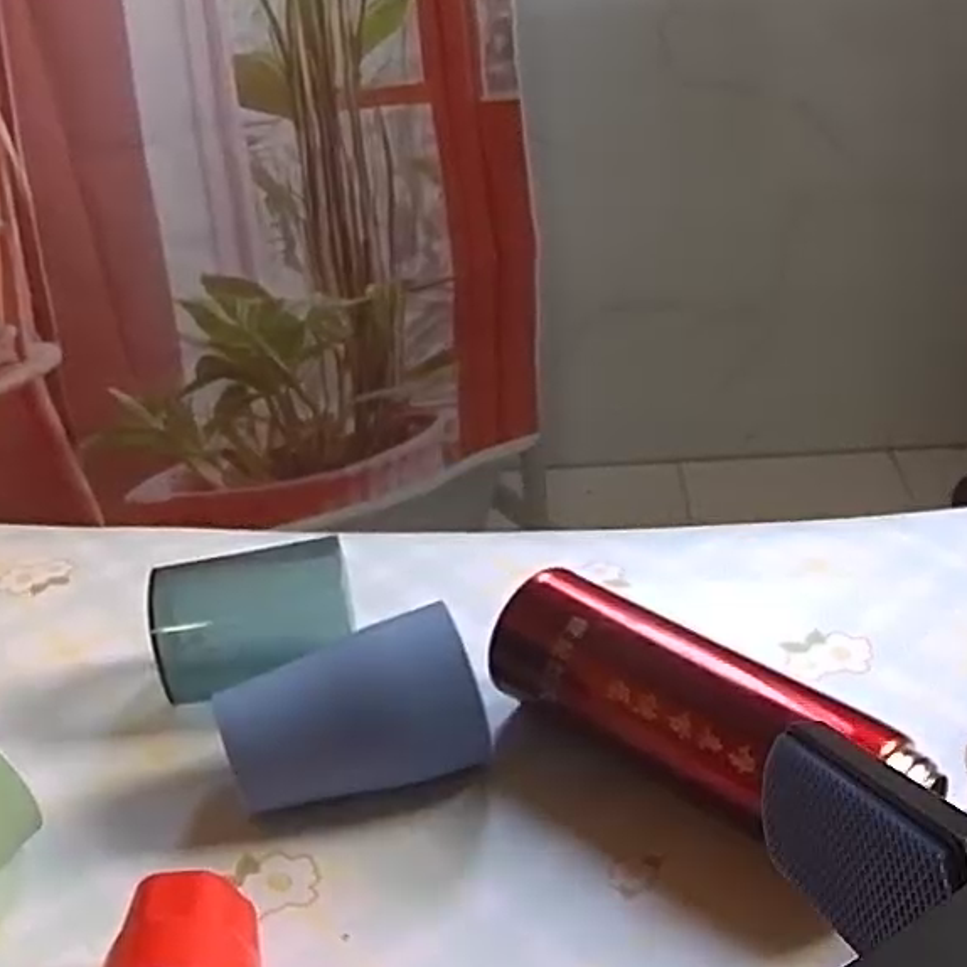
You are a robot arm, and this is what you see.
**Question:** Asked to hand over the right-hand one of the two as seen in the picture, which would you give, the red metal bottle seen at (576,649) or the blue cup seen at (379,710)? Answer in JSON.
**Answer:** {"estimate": "the red metal bottle"}

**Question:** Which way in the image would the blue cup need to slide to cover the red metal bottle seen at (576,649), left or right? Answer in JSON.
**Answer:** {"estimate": "right"}

